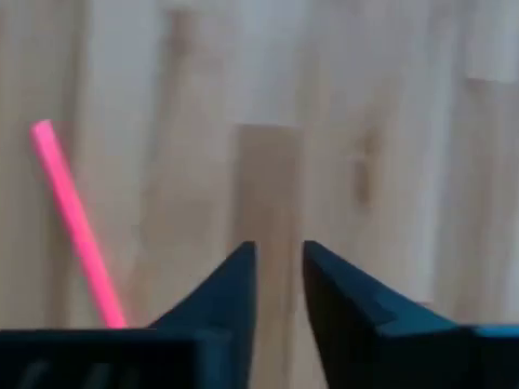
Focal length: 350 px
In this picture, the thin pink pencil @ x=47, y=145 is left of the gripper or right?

From what I can see, left.

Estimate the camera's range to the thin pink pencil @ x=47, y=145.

19.0 centimetres, roughly.

